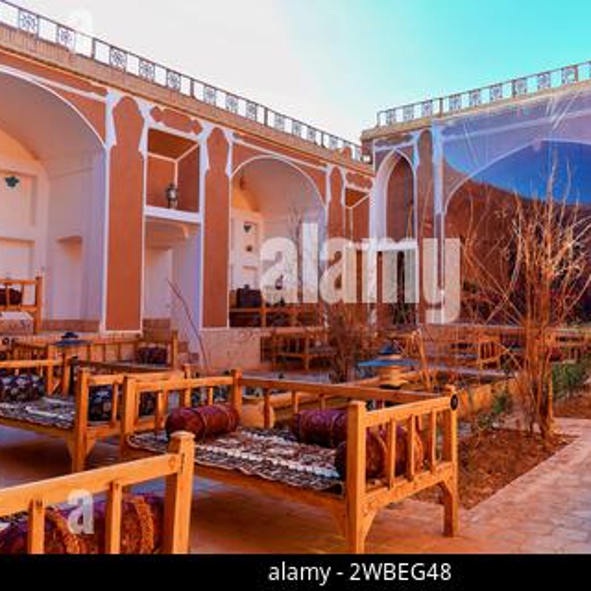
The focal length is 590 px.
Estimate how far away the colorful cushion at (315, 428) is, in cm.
347.1
